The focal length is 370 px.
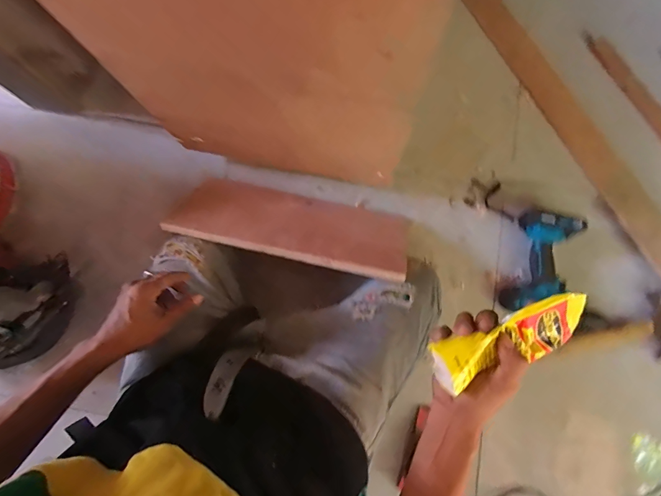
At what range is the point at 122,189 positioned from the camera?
104.4cm

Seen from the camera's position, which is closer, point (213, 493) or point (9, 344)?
point (213, 493)

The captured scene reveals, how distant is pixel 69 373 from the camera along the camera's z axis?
0.43 metres

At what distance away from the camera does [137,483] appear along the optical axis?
0.28 m

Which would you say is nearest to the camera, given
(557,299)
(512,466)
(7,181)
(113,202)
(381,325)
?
(557,299)

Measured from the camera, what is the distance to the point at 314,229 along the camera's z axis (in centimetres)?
69.6

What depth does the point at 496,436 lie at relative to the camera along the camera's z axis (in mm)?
697

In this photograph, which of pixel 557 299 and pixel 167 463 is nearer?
pixel 167 463

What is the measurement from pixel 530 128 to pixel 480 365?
626mm

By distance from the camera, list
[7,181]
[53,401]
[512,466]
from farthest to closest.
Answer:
1. [7,181]
2. [512,466]
3. [53,401]

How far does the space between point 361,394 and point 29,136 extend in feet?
3.17

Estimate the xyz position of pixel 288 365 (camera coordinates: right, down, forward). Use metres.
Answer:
(-0.055, 0.158, 0.503)

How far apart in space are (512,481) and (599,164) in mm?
636

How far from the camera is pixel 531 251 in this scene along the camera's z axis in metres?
0.72

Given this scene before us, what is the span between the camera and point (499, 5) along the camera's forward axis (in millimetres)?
887

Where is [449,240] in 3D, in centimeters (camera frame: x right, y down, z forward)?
(24.9, -1.5, 76.6)

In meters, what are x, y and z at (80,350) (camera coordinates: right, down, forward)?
(-0.295, 0.121, 0.452)

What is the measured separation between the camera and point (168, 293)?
1.889ft

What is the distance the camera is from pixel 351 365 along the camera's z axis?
522 millimetres

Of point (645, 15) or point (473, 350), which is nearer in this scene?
point (473, 350)

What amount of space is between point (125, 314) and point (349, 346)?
29.7cm

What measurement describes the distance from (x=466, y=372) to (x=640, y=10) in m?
0.96

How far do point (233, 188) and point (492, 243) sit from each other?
540mm
